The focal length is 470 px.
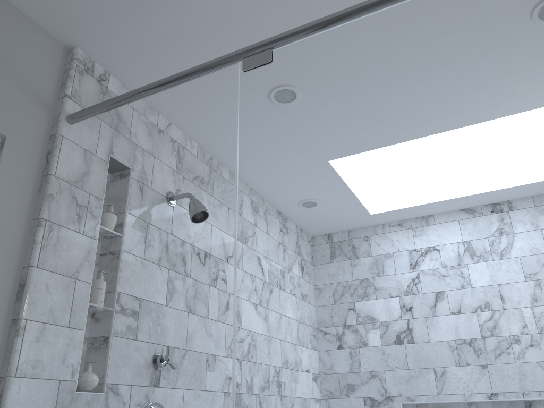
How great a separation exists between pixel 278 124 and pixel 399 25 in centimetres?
175

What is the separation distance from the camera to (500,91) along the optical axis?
503 centimetres

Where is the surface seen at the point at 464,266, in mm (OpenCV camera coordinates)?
(2202, 714, 5387)

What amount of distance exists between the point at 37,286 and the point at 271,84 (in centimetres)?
459

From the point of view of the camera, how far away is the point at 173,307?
15.4 ft

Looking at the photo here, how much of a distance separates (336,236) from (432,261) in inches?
50.3

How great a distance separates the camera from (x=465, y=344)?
4878 mm

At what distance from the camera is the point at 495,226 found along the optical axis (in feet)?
18.0

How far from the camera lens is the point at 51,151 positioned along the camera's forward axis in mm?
1639

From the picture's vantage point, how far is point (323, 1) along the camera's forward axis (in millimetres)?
1657

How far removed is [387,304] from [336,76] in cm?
272

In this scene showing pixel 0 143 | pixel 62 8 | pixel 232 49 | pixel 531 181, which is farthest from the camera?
pixel 531 181

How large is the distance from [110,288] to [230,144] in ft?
7.44

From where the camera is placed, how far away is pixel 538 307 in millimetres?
4815

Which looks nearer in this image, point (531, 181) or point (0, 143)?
point (0, 143)

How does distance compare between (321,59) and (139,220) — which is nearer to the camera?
(139,220)

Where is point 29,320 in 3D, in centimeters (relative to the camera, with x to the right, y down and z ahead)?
(-73, 35, 142)

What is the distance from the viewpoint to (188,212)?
542 cm

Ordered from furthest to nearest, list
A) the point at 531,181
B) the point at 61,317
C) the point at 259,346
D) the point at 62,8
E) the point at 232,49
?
1. the point at 531,181
2. the point at 259,346
3. the point at 61,317
4. the point at 232,49
5. the point at 62,8

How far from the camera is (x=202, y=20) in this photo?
5.67ft

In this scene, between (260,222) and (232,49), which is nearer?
(232,49)

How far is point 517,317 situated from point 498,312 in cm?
19

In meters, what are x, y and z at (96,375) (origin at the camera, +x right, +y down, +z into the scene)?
(-1.51, 1.48, 4.06)
